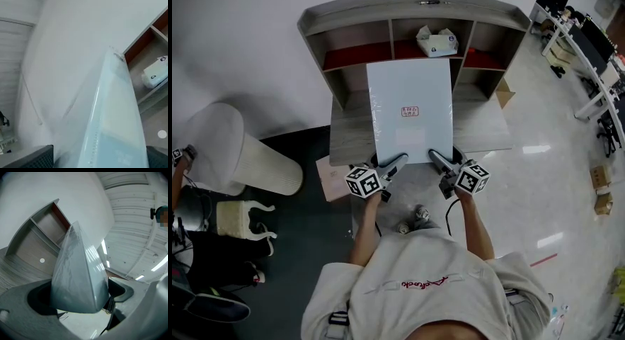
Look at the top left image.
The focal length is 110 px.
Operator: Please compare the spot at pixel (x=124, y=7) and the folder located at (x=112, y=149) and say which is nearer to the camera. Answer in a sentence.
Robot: Of the folder located at (x=112, y=149) and the spot at pixel (x=124, y=7), the one nearer the lens is the folder located at (x=112, y=149).
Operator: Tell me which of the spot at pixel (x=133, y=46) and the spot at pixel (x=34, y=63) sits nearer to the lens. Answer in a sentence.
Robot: Measured from the camera, the closer of the spot at pixel (x=133, y=46) and the spot at pixel (x=34, y=63) is the spot at pixel (x=133, y=46).
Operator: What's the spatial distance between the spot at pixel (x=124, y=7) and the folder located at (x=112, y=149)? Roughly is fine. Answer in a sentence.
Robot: The folder located at (x=112, y=149) lies at a distance from the spot at pixel (x=124, y=7) of about 74 cm.
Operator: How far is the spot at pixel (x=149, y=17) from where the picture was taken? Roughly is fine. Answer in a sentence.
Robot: Measured from the camera, the spot at pixel (x=149, y=17) is 45 cm away.
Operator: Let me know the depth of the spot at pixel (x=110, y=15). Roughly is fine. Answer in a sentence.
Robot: Judging by eye, the spot at pixel (x=110, y=15) is 62 cm from the camera.
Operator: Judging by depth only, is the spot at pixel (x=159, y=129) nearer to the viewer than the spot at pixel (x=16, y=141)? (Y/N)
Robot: Y
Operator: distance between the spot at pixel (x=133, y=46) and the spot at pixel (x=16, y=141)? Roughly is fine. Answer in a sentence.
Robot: The spot at pixel (x=133, y=46) and the spot at pixel (x=16, y=141) are 513 cm apart.
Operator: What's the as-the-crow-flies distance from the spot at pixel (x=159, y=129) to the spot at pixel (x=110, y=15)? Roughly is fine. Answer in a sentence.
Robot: The direct distance between the spot at pixel (x=159, y=129) and the spot at pixel (x=110, y=15) works out to 74 cm.
